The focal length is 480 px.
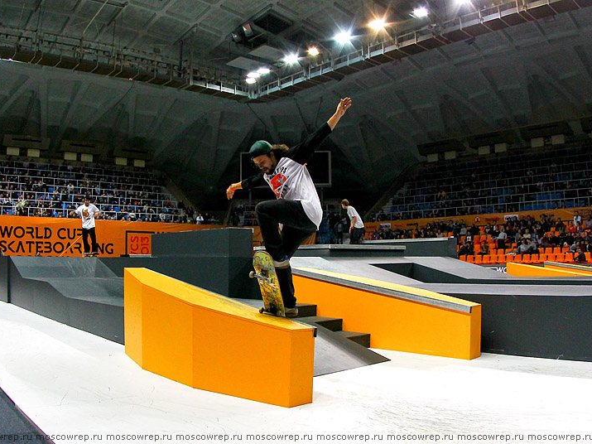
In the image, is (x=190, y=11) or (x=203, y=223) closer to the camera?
(x=190, y=11)

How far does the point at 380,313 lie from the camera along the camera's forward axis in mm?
5110

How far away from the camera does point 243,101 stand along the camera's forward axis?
77.2 ft

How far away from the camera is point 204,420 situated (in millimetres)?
2613

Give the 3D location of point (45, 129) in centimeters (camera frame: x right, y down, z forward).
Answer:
(-1232, -453, 2335)

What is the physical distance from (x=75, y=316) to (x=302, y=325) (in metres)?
4.08

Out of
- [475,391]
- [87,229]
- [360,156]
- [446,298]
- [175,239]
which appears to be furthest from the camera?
[360,156]

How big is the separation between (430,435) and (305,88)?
20.3 metres

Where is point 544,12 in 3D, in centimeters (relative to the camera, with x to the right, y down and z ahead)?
(756, -637, 1455)

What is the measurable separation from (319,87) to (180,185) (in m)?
10.4

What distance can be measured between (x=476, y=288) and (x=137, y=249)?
57.9 ft

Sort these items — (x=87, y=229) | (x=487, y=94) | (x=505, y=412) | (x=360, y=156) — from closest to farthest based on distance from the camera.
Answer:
1. (x=505, y=412)
2. (x=87, y=229)
3. (x=487, y=94)
4. (x=360, y=156)

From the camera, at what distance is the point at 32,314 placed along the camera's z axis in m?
7.21

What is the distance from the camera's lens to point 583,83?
19.5 metres

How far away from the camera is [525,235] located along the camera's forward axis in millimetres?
17569

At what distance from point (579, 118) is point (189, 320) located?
22.6m

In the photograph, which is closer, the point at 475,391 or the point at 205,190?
the point at 475,391

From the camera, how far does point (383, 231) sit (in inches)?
918

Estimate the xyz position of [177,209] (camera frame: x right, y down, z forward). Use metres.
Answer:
(-6.34, -0.69, 25.49)

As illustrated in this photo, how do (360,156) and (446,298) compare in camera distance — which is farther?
(360,156)

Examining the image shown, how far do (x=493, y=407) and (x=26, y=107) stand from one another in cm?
2461

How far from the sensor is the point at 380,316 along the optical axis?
16.8 feet

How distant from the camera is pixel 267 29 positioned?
752 inches
